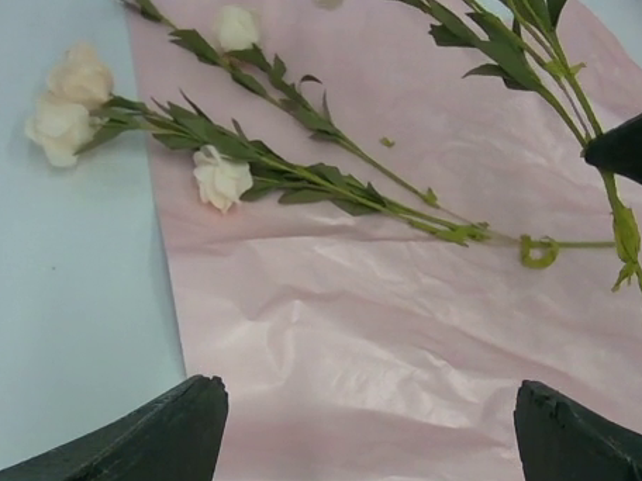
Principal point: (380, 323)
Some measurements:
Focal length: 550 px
Operator: Determine the 3D coordinates of the small cream rose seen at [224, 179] in the camera frame, defined as x right, y down, z forward, and express them in m.
Robot: [-0.109, -0.101, 0.385]
